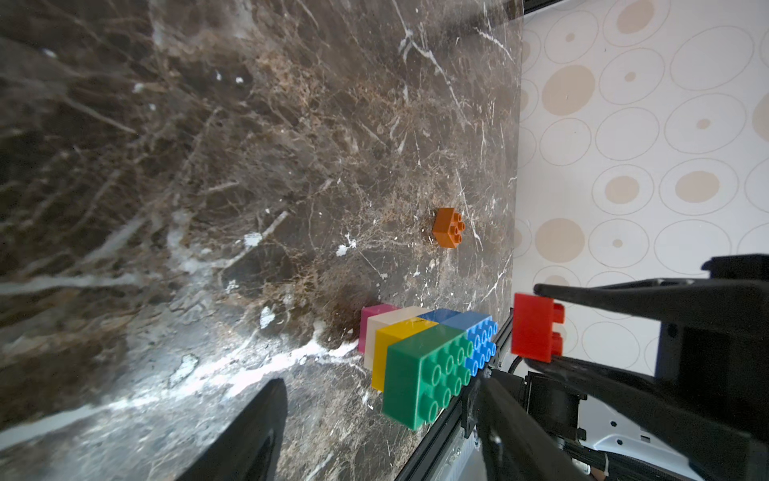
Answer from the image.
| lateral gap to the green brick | right: 21mm |
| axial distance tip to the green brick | 25mm |
